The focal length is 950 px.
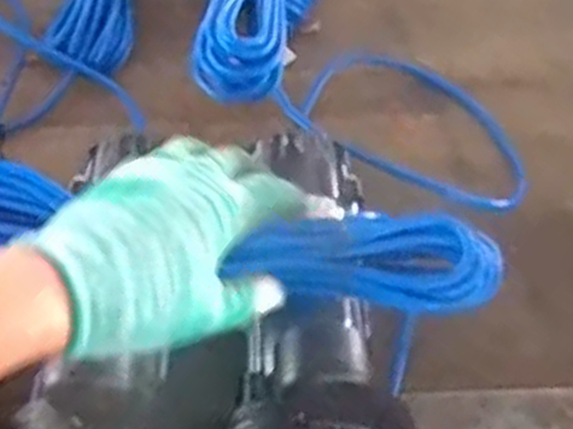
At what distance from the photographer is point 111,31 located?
795mm

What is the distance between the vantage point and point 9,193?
0.611m

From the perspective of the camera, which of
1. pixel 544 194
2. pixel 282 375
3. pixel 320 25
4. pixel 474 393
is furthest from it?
pixel 320 25

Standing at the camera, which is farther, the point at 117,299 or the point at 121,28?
the point at 121,28

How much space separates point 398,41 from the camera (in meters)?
0.832

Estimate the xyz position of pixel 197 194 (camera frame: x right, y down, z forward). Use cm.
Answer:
(-4.3, -1.0, 46.0)

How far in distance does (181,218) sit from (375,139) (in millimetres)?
382

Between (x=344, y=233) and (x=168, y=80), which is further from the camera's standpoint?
(x=168, y=80)

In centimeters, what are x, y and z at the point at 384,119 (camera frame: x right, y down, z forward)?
(8.3, -8.1, 80.4)

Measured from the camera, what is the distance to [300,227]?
58.7cm

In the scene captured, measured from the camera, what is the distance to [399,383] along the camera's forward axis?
0.671 metres

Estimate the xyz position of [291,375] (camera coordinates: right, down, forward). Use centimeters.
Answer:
(0.3, 8.8, 52.6)

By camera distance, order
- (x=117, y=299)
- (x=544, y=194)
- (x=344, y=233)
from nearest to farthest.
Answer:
(x=117, y=299) < (x=344, y=233) < (x=544, y=194)

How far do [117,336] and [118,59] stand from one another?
0.417m

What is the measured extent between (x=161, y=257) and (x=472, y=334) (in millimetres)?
329

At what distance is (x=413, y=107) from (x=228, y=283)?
14.74 inches

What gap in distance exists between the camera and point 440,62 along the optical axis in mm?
819

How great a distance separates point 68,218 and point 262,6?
328mm

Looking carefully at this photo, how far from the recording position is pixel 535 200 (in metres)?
0.764

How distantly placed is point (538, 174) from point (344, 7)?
231mm

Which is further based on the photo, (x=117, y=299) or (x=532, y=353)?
(x=532, y=353)

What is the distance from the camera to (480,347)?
0.698 metres

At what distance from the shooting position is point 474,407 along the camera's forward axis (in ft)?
2.212
